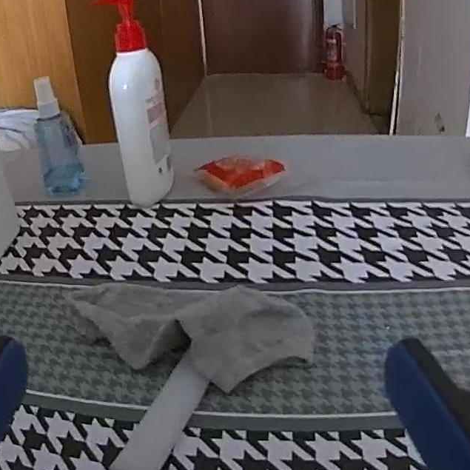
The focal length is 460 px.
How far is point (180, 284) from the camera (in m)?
0.334
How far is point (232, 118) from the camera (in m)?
2.850
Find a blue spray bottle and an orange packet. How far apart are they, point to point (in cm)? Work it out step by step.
Blue spray bottle: at (57, 146), depth ≈ 45.7 cm
Orange packet: at (242, 174), depth ≈ 42.8 cm
Gap in the image plane ≈ 19.3 cm
Depth gap = 45.7 - 42.8 = 2.9 cm
Straight-line distance = √(gap in the image plane² + depth gap²) = √(19.3² + 2.9²) = 19.5 cm
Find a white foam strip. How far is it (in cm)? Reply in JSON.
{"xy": [160, 420], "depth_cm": 22.2}
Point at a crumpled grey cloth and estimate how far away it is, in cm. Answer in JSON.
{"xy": [205, 328], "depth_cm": 25.6}
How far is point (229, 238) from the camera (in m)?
0.381
